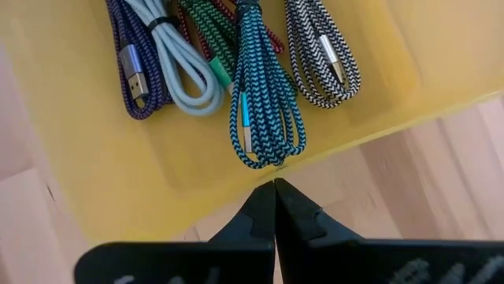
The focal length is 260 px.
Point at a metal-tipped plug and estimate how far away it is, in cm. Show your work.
Pixel: (331, 56)
Edge pixels: (323, 35), (341, 82)
Size in pixels = √((341 - 323)² + (82 - 35)²) = 50 px
Actual size ≈ 2.8 cm
Distance from the camera = focal length · actual size / size in pixels = 260 · 2.8 / 50 = 14.6 cm
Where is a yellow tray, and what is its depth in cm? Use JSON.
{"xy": [146, 173], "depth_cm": 16.4}
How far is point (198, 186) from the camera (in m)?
0.161
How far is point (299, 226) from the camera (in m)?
0.066
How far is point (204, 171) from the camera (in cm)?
16.2
